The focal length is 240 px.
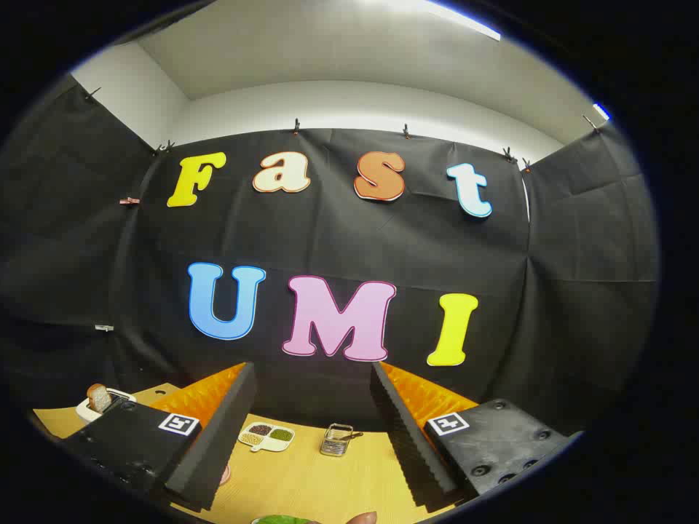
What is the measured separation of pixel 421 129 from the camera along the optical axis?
92.7 centimetres

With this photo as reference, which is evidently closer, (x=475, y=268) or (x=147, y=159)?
(x=475, y=268)

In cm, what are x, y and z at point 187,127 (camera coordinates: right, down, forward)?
(-95.6, -99.0, 99.0)

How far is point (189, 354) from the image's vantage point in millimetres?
694

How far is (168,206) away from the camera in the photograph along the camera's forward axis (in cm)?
82.7

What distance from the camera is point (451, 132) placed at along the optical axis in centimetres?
92.3

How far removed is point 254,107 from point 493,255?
143.6cm

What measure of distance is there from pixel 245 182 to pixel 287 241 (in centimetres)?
36.3

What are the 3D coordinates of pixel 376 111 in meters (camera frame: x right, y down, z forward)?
(0.161, -0.854, 0.956)

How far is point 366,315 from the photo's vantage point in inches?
28.39

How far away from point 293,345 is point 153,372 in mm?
724

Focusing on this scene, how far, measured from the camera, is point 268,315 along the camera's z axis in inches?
28.42

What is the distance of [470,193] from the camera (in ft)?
2.664

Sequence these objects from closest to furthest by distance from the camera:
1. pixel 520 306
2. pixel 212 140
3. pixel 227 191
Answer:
pixel 520 306 < pixel 227 191 < pixel 212 140

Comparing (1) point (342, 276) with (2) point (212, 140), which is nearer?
(1) point (342, 276)

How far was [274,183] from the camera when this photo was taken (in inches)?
33.10

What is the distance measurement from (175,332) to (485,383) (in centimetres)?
121.5
